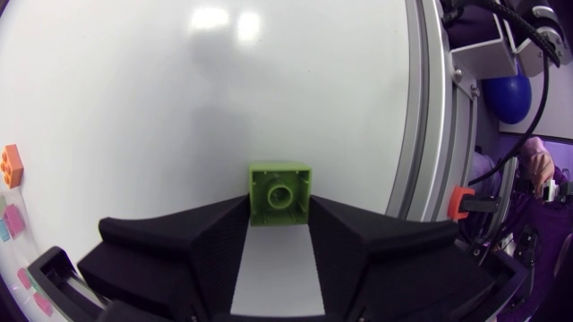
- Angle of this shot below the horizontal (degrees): 72
